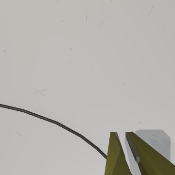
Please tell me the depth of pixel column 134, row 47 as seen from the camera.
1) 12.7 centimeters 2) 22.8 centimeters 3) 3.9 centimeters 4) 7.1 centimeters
2
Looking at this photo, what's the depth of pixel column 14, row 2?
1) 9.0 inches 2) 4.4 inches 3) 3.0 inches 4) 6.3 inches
1
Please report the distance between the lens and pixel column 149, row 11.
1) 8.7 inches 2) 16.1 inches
1
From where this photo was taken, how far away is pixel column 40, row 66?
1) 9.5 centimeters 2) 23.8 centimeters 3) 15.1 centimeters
2
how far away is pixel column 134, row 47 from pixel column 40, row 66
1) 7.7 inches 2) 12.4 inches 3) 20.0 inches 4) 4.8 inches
4
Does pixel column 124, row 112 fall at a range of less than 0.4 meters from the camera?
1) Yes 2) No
1
